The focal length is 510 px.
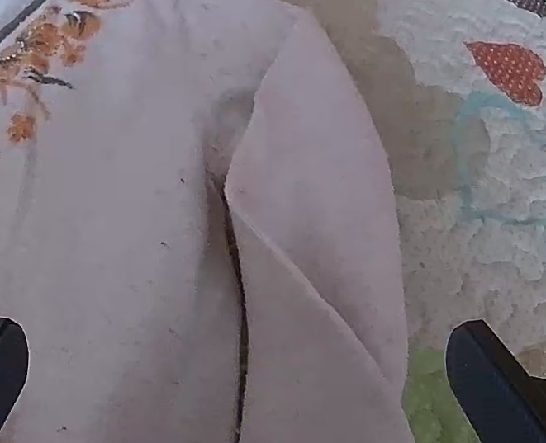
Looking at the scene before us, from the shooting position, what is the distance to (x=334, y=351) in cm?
15.5

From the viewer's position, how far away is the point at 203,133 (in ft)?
0.76

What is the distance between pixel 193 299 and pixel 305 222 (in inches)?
1.94

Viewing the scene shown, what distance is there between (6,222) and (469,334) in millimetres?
185

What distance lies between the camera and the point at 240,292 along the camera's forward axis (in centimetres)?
18.6

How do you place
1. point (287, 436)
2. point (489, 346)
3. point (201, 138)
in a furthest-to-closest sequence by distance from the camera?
point (201, 138) > point (287, 436) > point (489, 346)

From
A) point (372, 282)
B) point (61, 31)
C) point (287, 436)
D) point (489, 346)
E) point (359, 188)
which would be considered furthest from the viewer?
point (61, 31)

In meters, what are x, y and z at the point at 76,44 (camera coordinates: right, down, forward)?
(-0.116, -0.103, 0.271)

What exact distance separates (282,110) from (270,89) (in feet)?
0.05

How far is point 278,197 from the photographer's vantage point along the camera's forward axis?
0.640ft

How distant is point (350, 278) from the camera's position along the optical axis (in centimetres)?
17.3

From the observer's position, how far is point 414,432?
171 mm

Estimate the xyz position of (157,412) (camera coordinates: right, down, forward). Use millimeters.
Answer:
(-36, 62, 154)

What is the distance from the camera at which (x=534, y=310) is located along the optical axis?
0.669ft

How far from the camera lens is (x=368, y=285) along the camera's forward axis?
6.74 inches

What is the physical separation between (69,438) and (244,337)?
0.07 meters

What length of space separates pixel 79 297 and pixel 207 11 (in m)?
0.21

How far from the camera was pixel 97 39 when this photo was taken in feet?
0.90

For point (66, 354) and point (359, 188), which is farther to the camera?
point (359, 188)

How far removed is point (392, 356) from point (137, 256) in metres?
0.10

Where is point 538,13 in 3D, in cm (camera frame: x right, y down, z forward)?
(21.5, -15.9, 34.1)

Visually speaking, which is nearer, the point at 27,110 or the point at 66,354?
the point at 66,354

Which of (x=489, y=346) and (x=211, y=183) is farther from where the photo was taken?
(x=211, y=183)
